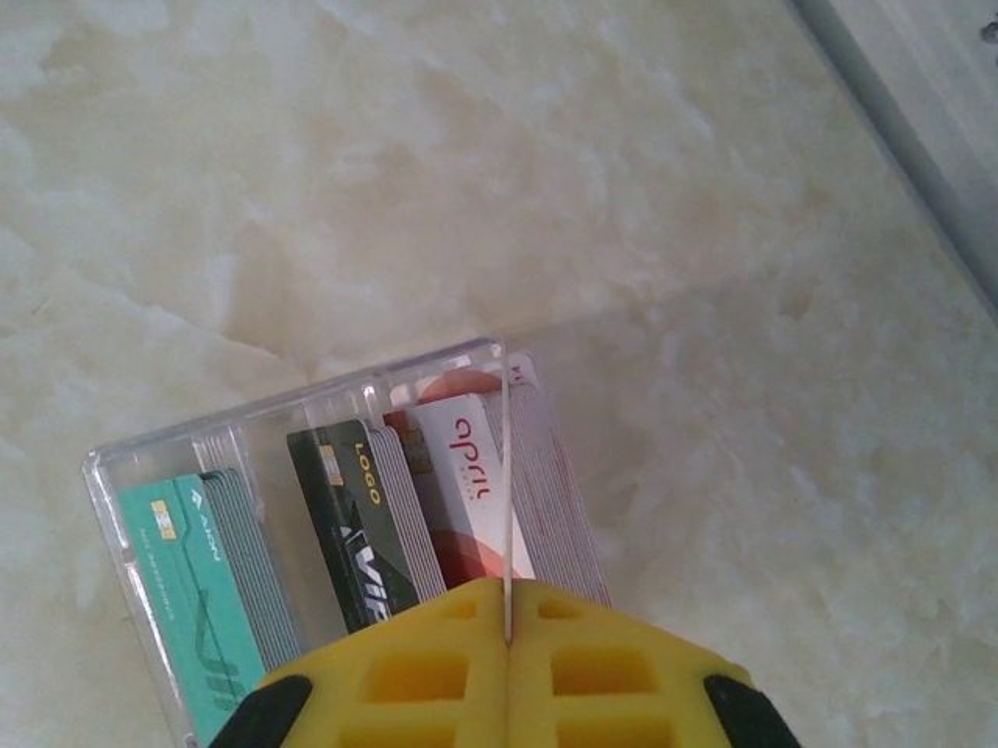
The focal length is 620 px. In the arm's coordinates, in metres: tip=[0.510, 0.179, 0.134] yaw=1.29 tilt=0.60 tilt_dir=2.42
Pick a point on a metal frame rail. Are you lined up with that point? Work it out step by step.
Metal frame rail: pixel (920, 94)
Spot straight below the gripper: (438, 549)
Offset right in the picture: about 0.227 m
Offset up in the picture: about 0.177 m
Picture right, in the arm's axes = (cos(yaw), sin(yaw)) = (cos(1.29), sin(1.29)) = (0.277, 0.961)
Picture up, in the arm's axes = (-sin(yaw), cos(yaw)) = (-0.961, 0.277)
Move = offset right * picture right + offset up * picture up = 0.227 * (0.277, 0.961) + 0.177 * (-0.961, 0.277) = (-0.107, 0.267) m
Goal = tip + move = (0.510, 0.179) + (-0.107, 0.267) = (0.403, 0.446) m
Length of the move = sqrt((-0.107)^2 + 0.267^2) = 0.288 m
Lined up (within 0.02 m)? 0.288 >= 0.02, so no
